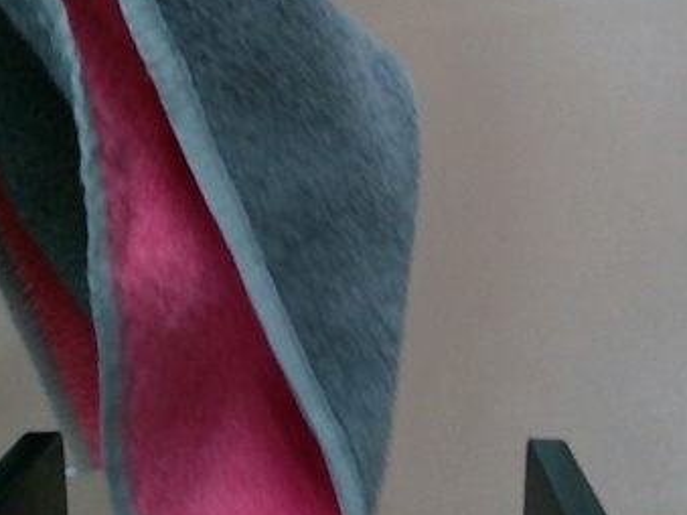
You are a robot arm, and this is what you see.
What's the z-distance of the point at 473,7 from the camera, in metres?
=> Depth: 0.673 m.
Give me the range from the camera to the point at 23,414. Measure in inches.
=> I'd estimate 22.6 in.
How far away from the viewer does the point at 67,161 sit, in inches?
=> It's roughly 6.3 in from the lens.
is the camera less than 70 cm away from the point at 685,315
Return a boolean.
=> true
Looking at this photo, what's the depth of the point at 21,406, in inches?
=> Close to 22.7 in.
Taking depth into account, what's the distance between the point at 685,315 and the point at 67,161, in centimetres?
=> Around 41.6 cm, point to point.
